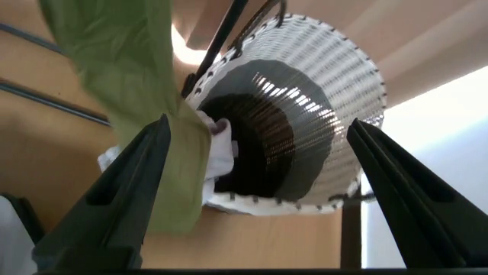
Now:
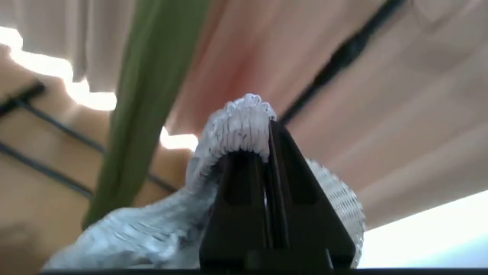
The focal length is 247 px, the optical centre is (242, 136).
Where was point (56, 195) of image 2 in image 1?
[10, 109]
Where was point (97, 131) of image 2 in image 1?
[41, 25]
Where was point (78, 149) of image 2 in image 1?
[21, 50]
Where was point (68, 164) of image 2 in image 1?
[13, 71]
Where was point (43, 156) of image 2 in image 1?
out of view
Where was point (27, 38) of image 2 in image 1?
out of view
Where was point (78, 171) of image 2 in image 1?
[30, 78]
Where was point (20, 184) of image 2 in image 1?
out of view
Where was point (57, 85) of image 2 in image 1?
out of view
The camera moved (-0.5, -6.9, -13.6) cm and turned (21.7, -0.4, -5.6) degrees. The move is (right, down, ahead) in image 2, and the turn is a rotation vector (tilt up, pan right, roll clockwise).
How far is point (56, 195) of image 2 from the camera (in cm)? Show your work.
In image 1: (10, 109)
Lens distortion: too large to triangulate
Estimated depth ≈ 70.7 cm
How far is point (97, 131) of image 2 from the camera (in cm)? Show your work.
In image 1: (41, 25)
Lens distortion: too large to triangulate
Estimated depth ≈ 85.1 cm
